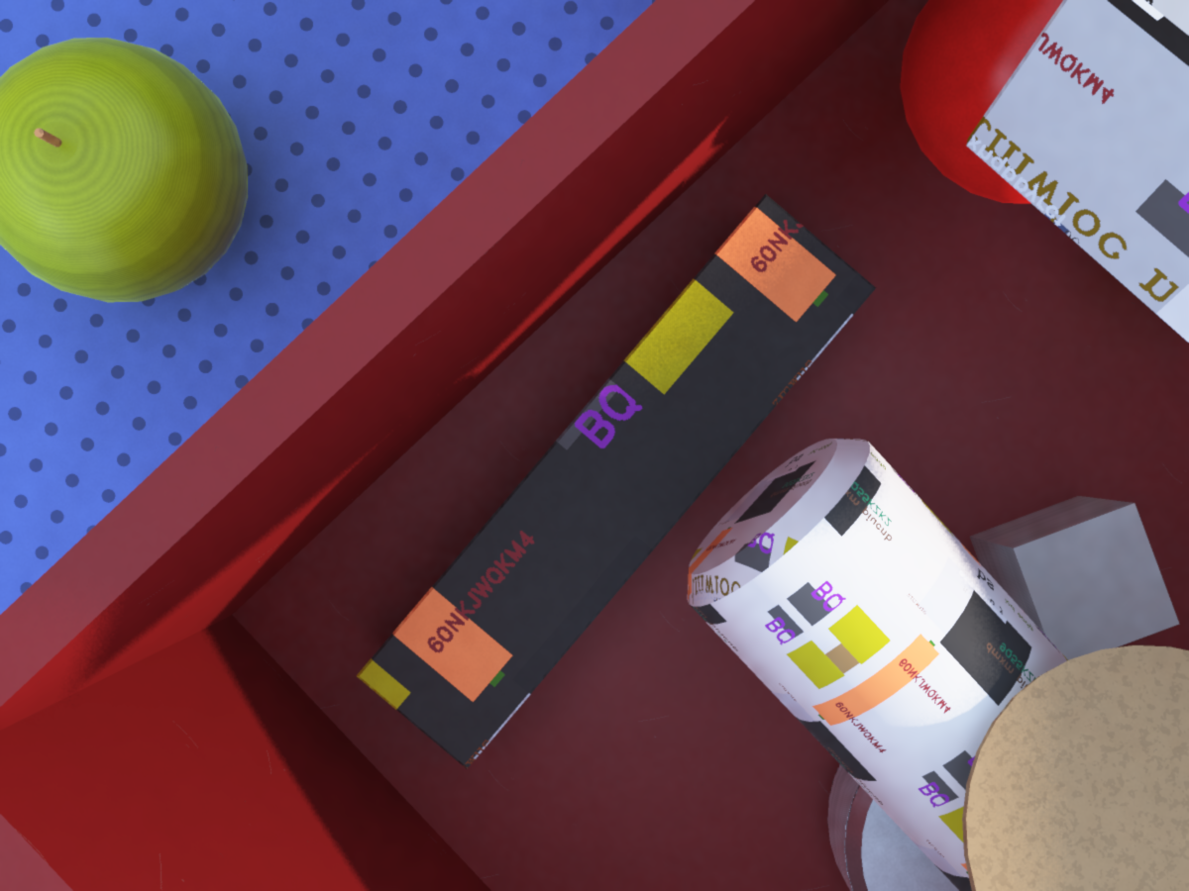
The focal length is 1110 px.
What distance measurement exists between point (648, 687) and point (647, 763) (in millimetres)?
26

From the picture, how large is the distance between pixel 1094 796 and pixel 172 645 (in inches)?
9.88

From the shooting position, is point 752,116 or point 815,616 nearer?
point 815,616

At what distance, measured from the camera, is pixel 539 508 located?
0.340m

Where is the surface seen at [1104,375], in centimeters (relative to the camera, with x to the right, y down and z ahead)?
(17.3, -2.4, 37.8)

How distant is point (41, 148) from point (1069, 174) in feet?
0.865

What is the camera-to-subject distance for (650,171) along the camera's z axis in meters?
0.285

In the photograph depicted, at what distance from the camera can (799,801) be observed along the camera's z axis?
0.380 meters

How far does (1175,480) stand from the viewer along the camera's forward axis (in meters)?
0.379

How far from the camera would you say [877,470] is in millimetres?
285

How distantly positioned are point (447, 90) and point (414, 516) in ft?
0.479

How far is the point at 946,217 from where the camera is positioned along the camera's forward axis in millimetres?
378

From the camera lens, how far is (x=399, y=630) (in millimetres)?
340

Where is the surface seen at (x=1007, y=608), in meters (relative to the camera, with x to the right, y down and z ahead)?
(0.108, 0.042, 0.290)

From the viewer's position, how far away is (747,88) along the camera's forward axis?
0.969ft

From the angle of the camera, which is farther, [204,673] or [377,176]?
[377,176]

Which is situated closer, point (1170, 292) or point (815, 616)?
point (1170, 292)
